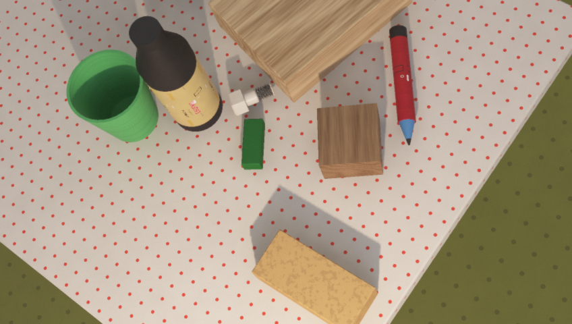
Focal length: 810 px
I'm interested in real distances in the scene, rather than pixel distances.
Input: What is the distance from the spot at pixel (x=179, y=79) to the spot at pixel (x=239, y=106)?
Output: approx. 104 mm
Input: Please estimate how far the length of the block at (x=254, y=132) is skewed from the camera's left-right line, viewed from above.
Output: approx. 88 degrees
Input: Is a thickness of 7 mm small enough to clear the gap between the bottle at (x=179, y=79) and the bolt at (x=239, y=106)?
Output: yes
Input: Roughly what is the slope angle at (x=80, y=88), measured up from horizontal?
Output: approx. 82 degrees
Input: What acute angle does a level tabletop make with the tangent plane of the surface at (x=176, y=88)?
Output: approx. 90 degrees
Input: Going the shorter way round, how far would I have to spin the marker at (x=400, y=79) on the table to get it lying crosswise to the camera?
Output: approx. 88 degrees
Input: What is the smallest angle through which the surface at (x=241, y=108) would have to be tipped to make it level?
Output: approx. 60 degrees
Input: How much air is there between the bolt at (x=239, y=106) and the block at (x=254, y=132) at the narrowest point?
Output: approx. 8 mm
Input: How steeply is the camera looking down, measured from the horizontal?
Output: approx. 68 degrees
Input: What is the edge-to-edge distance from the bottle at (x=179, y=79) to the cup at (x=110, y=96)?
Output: approx. 5 mm
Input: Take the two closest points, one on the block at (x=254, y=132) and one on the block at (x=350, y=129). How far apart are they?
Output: approx. 61 mm
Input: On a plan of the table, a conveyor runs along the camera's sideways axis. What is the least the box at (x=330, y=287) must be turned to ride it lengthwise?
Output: approx. 34 degrees
